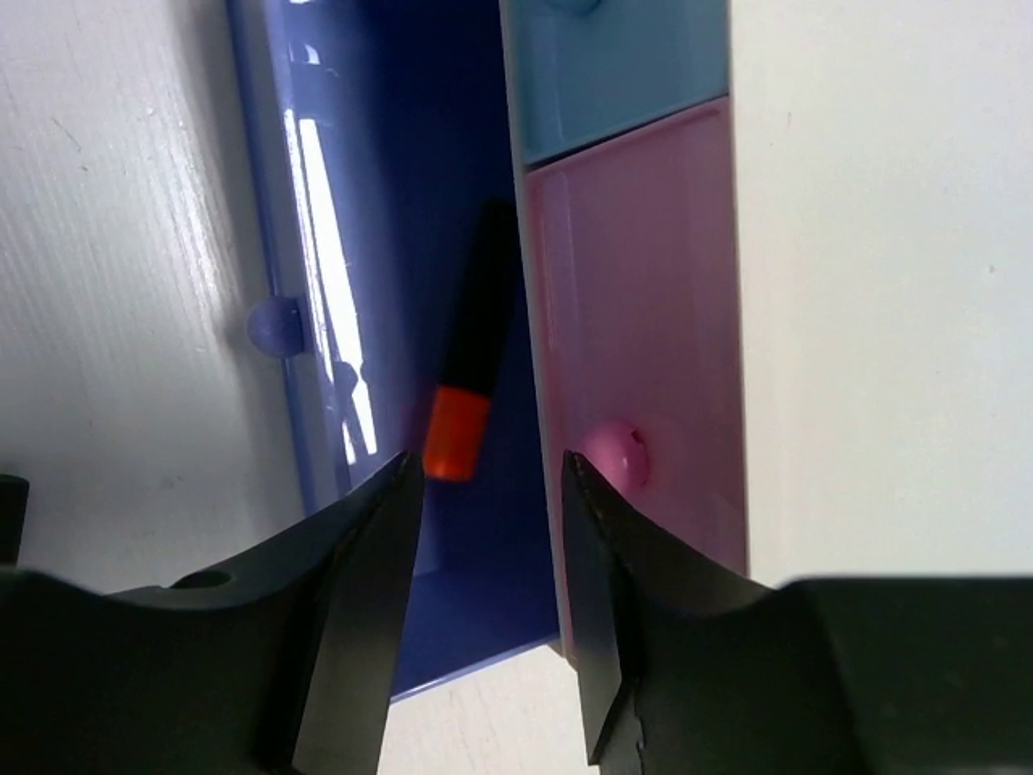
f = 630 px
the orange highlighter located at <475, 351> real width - 2 centimetres
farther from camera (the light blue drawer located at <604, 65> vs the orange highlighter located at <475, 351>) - the orange highlighter
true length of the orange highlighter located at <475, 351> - 11 centimetres
